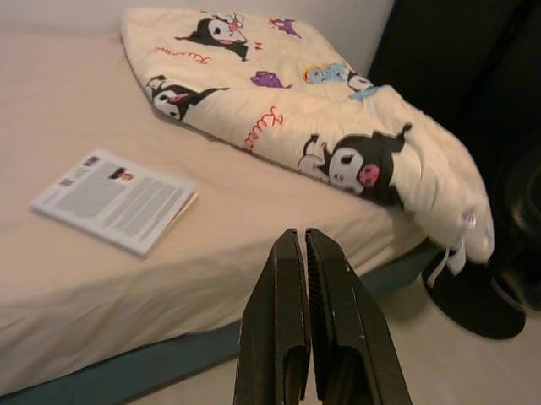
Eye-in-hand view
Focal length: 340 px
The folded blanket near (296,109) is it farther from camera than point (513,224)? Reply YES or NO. NO.
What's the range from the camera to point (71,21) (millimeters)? 954
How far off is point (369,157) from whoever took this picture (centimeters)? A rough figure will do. 64
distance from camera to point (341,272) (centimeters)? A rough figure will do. 8
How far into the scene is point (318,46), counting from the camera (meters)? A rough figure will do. 1.11
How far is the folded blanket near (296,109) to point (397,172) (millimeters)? 244
